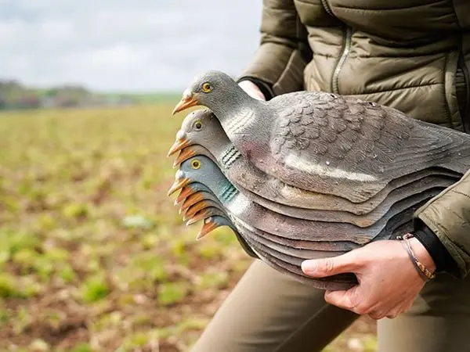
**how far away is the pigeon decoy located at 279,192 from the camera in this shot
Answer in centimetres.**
129.2 cm

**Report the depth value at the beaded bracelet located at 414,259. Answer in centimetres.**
124.0 cm

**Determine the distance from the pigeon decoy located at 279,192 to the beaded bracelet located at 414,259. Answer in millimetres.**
182 mm

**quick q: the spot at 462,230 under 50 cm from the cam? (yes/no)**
no

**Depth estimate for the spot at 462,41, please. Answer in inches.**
52.9 in

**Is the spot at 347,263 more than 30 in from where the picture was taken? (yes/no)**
yes

